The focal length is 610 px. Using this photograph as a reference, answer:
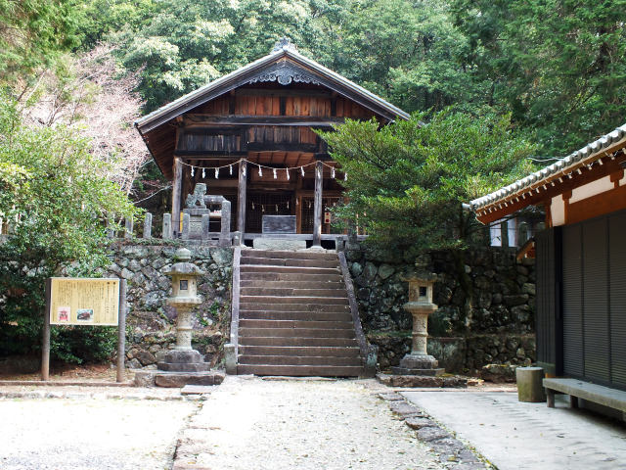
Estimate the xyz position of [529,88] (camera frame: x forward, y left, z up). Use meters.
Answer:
(17.88, -6.30, 4.25)

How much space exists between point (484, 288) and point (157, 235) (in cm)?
1894

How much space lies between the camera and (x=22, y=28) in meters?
14.4

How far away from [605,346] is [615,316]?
42cm

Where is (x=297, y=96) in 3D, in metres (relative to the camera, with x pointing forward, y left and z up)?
(19.33, 0.48, 4.35)

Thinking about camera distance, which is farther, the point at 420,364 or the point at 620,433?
the point at 420,364

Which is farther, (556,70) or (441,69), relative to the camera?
(441,69)

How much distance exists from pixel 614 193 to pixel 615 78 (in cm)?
842

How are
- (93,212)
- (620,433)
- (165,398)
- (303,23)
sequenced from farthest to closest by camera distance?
1. (303,23)
2. (93,212)
3. (165,398)
4. (620,433)

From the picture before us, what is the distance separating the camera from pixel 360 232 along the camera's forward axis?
22.2 meters

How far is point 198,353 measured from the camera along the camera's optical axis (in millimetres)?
11172

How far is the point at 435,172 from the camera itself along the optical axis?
1285 centimetres

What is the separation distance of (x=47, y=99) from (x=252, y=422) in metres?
19.0

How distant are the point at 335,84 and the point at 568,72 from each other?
6438 millimetres

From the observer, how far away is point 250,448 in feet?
20.1

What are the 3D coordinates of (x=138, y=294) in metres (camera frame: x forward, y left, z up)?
(14.79, 4.20, -1.42)

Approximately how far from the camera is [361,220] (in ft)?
45.9

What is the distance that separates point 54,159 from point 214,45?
69.6 feet

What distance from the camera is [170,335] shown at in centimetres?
1388

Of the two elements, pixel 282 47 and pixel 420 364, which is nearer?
pixel 420 364

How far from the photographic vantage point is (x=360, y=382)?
11500 millimetres

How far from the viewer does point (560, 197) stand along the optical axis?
29.2ft

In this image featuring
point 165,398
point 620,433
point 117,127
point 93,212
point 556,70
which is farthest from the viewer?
point 117,127
